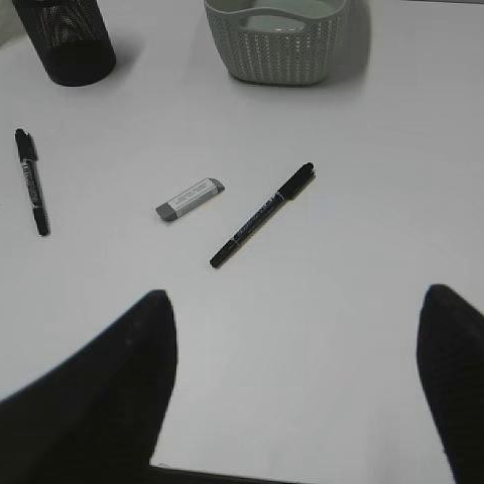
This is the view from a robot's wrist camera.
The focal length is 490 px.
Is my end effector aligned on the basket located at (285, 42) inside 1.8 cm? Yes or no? No
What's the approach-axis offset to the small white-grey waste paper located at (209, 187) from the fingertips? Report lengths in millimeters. About 327 mm
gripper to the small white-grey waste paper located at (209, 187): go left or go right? Left
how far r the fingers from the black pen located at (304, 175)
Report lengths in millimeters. About 347 mm
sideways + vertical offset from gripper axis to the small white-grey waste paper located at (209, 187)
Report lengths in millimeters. Left 77 mm, down 83 mm
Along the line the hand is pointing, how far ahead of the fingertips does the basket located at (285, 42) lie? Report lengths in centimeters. About 42.3 cm
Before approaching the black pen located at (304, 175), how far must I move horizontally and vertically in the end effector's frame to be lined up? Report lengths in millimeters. Right 10 mm, down 77 mm
